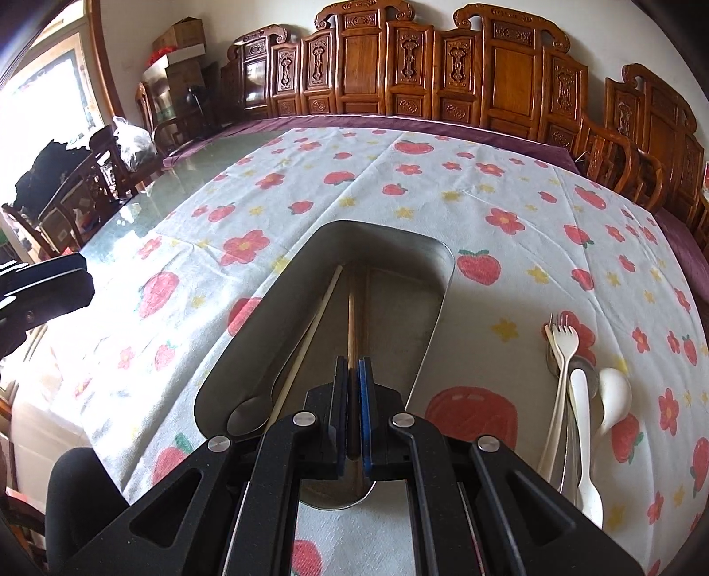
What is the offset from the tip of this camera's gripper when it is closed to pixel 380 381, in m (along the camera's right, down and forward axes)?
(0.020, 0.026, 0.071)

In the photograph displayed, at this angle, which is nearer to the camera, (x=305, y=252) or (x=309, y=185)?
(x=305, y=252)

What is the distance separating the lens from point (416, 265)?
242mm

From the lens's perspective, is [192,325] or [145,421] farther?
[192,325]

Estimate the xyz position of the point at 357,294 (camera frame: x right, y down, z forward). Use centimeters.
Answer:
(0.5, -0.4, 25.2)

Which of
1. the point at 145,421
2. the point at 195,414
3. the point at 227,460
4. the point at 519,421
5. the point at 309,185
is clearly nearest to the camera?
the point at 227,460

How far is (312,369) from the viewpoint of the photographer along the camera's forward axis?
8.31 inches

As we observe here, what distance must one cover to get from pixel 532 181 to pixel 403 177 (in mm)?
248

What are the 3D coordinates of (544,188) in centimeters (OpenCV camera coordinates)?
(33.9, -19.5, 36.5)

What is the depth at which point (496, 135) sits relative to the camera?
2.736 feet

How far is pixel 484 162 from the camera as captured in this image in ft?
1.397

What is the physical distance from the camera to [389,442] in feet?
0.239

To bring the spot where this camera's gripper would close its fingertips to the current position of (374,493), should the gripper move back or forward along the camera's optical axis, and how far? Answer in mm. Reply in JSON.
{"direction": "forward", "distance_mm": 19}

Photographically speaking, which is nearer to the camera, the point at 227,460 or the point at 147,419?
the point at 227,460

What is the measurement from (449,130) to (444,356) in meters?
0.998

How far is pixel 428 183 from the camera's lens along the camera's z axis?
0.378m

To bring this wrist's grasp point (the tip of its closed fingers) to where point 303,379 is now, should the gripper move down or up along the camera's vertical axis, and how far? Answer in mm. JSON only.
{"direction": "down", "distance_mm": 27}

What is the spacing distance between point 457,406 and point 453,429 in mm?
19

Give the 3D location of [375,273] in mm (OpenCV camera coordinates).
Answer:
(22, -25, 267)

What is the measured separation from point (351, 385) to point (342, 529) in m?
0.120

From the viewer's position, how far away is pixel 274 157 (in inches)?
20.38

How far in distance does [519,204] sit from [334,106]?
1.216 metres

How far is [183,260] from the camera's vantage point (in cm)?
32.6

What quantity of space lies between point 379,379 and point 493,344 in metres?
0.101

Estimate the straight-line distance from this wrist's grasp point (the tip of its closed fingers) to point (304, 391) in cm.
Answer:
8.7

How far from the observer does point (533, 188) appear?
366 mm

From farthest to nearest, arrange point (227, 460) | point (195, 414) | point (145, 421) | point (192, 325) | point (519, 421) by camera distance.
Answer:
1. point (192, 325)
2. point (145, 421)
3. point (519, 421)
4. point (195, 414)
5. point (227, 460)
